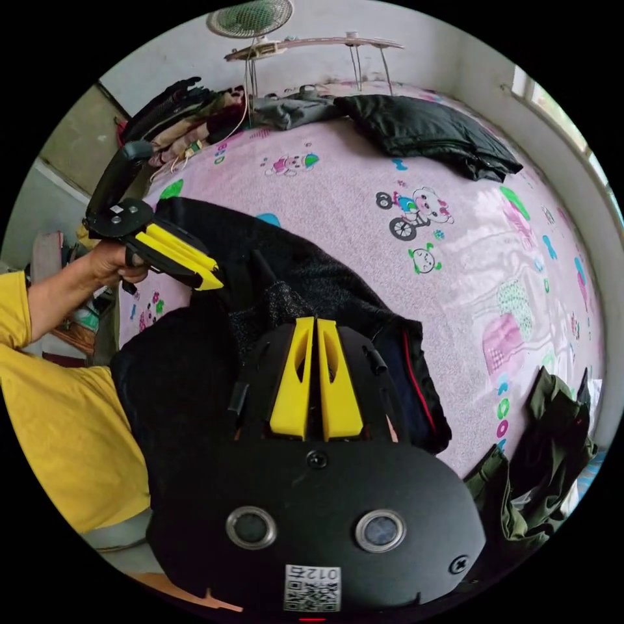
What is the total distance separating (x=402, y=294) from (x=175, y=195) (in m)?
0.776

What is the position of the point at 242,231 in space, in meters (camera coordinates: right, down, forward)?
(-0.152, -0.186, 0.352)

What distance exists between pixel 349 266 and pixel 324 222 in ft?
0.370

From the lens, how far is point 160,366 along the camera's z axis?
1.035 feet

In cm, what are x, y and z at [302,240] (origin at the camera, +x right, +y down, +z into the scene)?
(-2.0, -14.3, 32.0)

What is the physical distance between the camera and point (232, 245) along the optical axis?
1.153 feet

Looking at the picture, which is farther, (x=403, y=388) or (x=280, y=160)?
(x=280, y=160)

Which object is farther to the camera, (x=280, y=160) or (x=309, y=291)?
(x=280, y=160)

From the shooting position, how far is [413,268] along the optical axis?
0.300 meters

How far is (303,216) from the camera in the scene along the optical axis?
13.80 inches

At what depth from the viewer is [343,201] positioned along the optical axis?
347 mm

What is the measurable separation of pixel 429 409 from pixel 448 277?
0.790 feet

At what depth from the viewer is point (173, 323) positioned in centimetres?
32.5

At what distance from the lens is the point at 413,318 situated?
11.15 inches

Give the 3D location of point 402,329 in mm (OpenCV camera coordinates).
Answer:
(135, 17, 257)

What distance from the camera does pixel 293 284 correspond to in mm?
308

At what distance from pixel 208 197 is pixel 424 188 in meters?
0.586

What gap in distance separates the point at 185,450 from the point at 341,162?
0.784m

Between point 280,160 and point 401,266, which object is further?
point 280,160

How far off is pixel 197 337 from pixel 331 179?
0.459m

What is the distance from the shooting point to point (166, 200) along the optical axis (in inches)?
16.45
